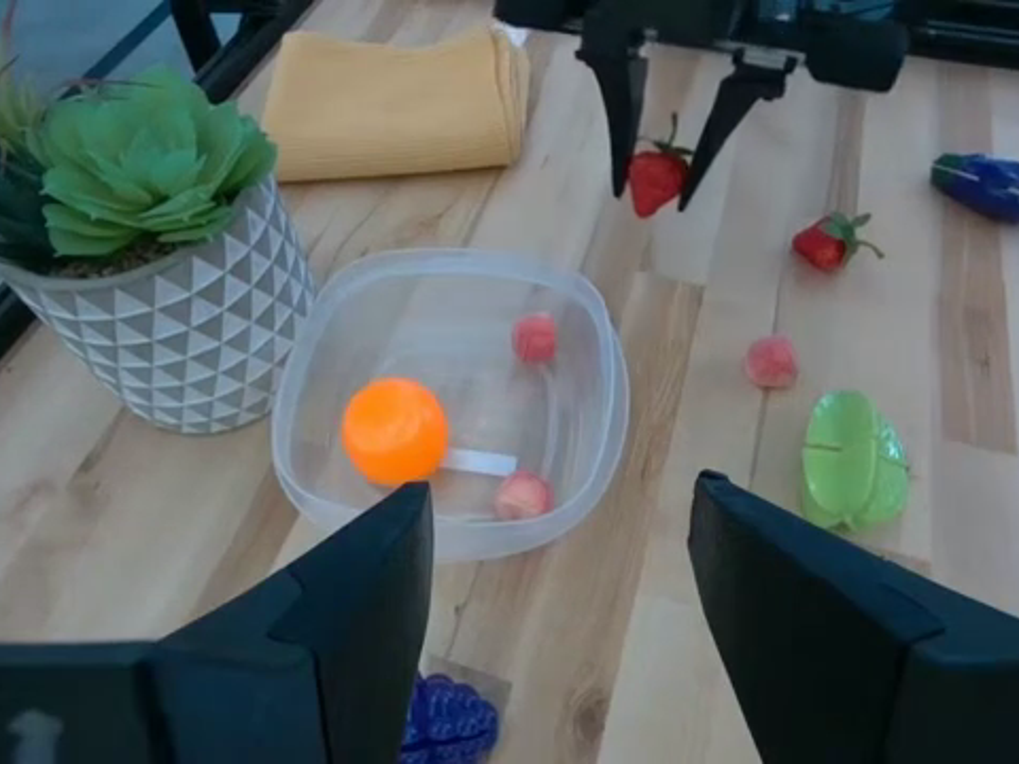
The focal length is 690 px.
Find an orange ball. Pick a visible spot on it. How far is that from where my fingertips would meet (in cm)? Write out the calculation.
Where the fingertips would meet: at (556, 509), depth ≈ 11.0 cm
Orange ball: at (395, 427), depth ≈ 33.0 cm
Ahead = object depth - fingertip depth = 33.0 - 11.0 = 22.0 cm
Right of the fingertips ≈ -5.6 cm
Down from the fingertips ≈ -0.1 cm
Straight-line distance = √(ahead² + right² + down²) = √(22.0² + (-5.6)² + (-0.1)²) = 22.7 cm
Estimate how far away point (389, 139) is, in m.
0.486
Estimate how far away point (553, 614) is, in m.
0.328
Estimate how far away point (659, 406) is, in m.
0.388
